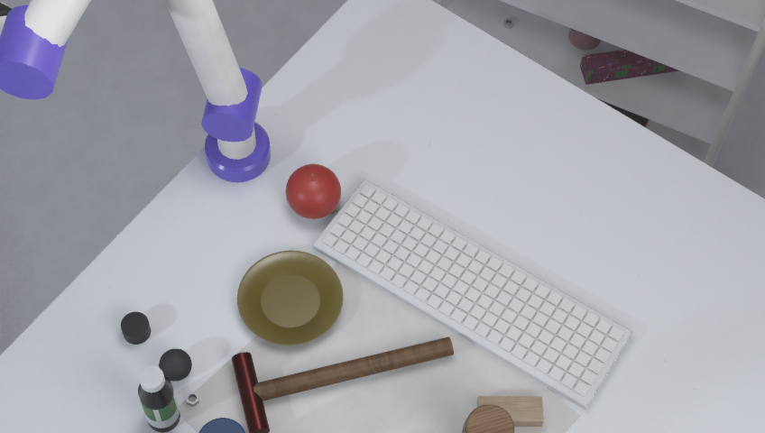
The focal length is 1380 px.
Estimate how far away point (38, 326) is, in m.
1.851
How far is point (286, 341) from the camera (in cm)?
183.2
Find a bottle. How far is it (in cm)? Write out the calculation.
Location: (158, 400)
Endpoints: (141, 404), (174, 393)
Apparent span = √((174 - 141)² + (404 - 393)²) = 35 px
Actual span ≈ 4.2 cm
Distance = focal length × actual span / apparent span = 1380 × 4.2 / 35 = 165.6 cm
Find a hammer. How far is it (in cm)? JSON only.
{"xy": [323, 376], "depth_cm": 179.7}
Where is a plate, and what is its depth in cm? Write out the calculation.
Location: (290, 298)
Endpoints: (237, 298), (343, 298)
Apparent span = 343 - 237 = 106 px
Actual span ≈ 14.3 cm
Distance = focal length × actual span / apparent span = 1380 × 14.3 / 106 = 186.2 cm
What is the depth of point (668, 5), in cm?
262.9
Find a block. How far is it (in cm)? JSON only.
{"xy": [518, 409], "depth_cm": 178.6}
